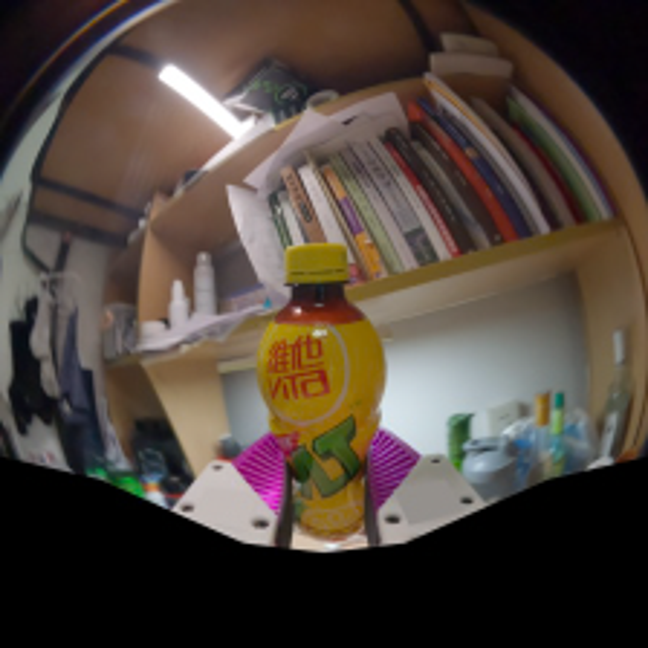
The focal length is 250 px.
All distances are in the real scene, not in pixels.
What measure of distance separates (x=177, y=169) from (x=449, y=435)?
94.5 centimetres

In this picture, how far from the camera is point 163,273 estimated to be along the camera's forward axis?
569 mm

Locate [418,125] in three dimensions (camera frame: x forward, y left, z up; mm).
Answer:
(299, -154, 327)

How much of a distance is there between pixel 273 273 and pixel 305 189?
0.469 feet

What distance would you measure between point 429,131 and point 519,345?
1.703 ft

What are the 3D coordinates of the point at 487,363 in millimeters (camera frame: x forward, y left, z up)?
(519, -395, -99)

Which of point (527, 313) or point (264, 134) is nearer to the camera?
point (264, 134)

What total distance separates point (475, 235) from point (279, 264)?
295mm

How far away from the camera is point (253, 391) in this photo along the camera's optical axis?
75.5cm

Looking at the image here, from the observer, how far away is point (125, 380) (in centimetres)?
67.4

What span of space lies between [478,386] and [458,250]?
0.400 metres

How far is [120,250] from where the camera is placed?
72.8 cm

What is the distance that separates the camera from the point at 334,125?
0.307 m

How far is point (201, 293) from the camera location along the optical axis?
0.567 m

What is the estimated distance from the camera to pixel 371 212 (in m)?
0.331

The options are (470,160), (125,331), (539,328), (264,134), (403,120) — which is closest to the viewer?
(470,160)

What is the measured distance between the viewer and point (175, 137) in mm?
435

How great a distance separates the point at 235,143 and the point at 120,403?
2.878ft

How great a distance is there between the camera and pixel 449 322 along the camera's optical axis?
22.41 inches

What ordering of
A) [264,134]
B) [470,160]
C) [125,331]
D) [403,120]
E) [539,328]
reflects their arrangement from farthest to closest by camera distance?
[125,331] > [539,328] > [264,134] > [403,120] > [470,160]

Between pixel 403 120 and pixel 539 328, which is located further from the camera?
pixel 539 328

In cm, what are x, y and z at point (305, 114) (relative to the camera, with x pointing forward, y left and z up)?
(27.9, 3.1, 31.2)

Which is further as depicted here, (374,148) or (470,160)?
(374,148)
